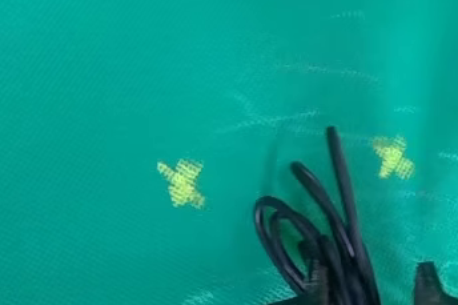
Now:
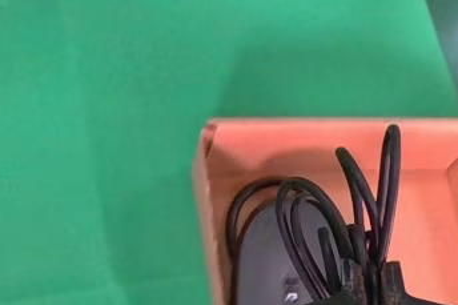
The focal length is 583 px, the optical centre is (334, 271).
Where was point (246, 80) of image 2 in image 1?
out of view
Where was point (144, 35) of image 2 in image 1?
out of view
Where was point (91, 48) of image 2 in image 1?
out of view
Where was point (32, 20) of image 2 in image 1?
out of view
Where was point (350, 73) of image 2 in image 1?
out of view
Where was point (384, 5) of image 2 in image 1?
out of view
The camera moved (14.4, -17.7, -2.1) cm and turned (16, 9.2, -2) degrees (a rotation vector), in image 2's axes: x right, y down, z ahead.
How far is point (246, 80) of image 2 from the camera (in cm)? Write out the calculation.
In image 1: out of view, so can't triangulate
Depth ≈ 36.9 cm
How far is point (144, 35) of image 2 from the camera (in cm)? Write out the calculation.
In image 1: out of view, so can't triangulate
Depth ≈ 35.0 cm
